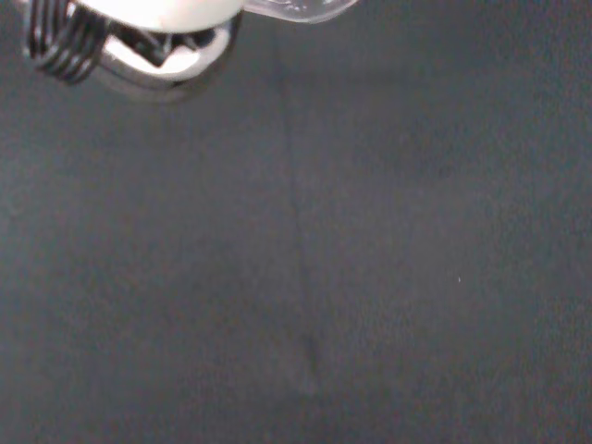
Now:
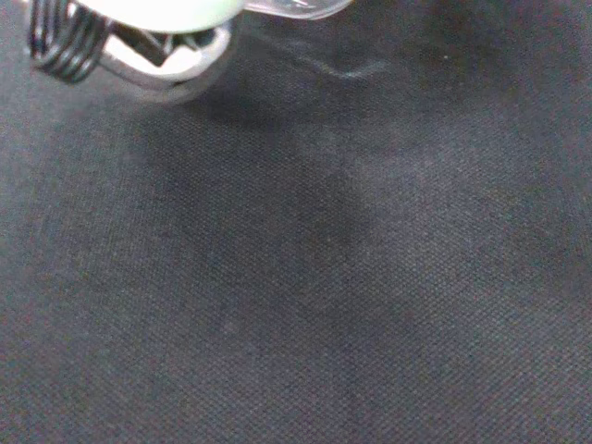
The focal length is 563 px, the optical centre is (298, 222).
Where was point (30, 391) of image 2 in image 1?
out of view
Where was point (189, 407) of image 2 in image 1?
out of view
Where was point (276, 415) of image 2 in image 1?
out of view
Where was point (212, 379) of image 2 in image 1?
out of view
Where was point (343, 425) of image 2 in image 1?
out of view
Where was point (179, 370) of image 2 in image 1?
out of view
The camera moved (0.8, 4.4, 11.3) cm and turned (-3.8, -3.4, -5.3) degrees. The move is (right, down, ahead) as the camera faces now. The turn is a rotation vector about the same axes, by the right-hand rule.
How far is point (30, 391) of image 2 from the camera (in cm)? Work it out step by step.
In image 1: out of view, so can't triangulate
Estimated depth ~ 10.4 cm
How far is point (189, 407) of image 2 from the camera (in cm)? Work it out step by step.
In image 1: out of view, so can't triangulate
Estimated depth ~ 10.2 cm
